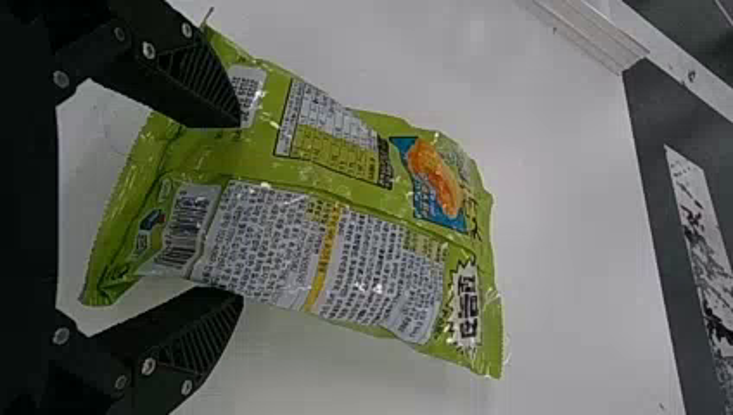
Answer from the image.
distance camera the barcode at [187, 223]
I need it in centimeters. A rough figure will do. Roughly 17 cm.
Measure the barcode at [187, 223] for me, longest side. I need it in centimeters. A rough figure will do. Roughly 3 cm.
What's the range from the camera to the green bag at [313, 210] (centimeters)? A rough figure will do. Roughly 18 cm.
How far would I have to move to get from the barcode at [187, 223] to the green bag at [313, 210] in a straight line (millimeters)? Roughly 57 mm.
